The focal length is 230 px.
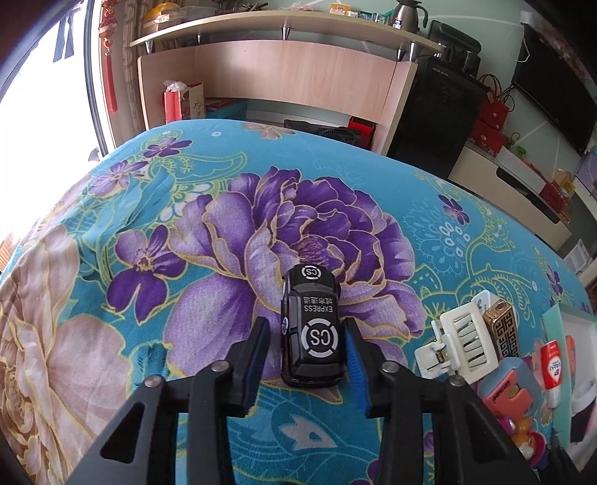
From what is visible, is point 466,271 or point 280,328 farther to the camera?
point 466,271

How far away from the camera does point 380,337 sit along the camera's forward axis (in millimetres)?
131

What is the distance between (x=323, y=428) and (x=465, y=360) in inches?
3.60

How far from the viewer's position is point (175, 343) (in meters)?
0.11

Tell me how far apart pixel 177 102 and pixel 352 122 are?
954 mm

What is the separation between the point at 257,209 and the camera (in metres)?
0.18

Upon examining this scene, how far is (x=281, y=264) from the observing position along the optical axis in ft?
0.50

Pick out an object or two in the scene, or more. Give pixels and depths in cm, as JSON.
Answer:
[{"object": "black toy car", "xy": [312, 328], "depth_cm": 10.3}]

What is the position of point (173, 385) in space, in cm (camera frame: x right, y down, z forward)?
(-4.8, 4.6, 6.7)

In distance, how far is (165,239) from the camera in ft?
0.48

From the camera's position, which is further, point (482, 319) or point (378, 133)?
point (378, 133)

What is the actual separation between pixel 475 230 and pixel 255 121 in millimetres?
1575

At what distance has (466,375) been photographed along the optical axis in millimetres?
99

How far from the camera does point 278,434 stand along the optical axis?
90 mm

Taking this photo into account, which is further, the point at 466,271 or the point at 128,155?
the point at 128,155

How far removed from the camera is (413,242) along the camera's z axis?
184 millimetres

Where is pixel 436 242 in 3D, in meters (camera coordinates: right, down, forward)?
(0.125, -0.020, 0.188)

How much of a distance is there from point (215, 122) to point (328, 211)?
0.810 ft
